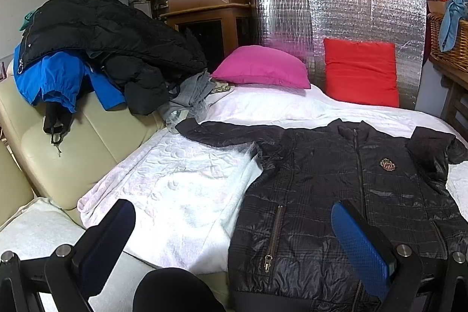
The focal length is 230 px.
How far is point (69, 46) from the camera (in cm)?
50.9
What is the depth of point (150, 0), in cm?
433.5
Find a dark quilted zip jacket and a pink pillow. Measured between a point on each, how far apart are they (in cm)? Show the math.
Dark quilted zip jacket: pixel (292, 277), depth ≈ 30.6 cm
Pink pillow: pixel (263, 65), depth ≈ 87.8 cm
Offset in the image plane ≈ 49.7 cm
Depth offset = 87.8 - 30.6 = 57.2 cm
Distance = sqrt(offset in the image plane^2 + depth offset^2) = sqrt(49.7^2 + 57.2^2) = 75.8 cm
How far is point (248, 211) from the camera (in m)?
0.423
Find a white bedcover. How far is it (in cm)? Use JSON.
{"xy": [186, 189], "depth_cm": 53.9}
